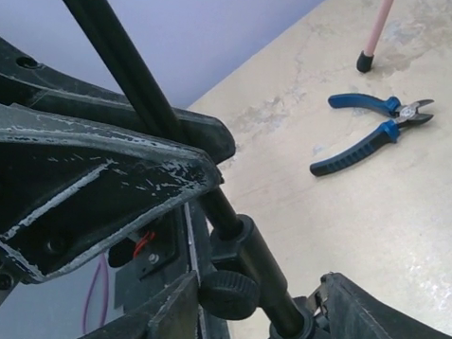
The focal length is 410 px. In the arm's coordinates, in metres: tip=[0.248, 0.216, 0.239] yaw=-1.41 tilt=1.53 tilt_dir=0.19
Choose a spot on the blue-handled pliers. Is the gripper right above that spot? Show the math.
Blue-handled pliers: pixel (406, 114)
Where the gripper would land: (263, 281)
Offset right in the image ≈ 0.056 m
Offset up in the image ≈ 0.288 m
Image right, in the arm's axes = (cos(yaw), sin(yaw)) = (cos(-1.41), sin(-1.41)) = (0.160, -0.987)
Image up, in the arm's axes = (-sin(yaw), cos(yaw)) = (0.987, 0.160)
Move = offset right · image right + offset up · image up = 0.056 · (0.160, -0.987) + 0.288 · (0.987, 0.160) = (0.293, -0.009) m
Target = tip + move = (0.248, 0.216) + (0.293, -0.009) = (0.541, 0.207) m
Length of the move = √(0.293² + (-0.009)²) = 0.293 m
Lined up (within 0.02 m)? 0.293 ≥ 0.02, so no
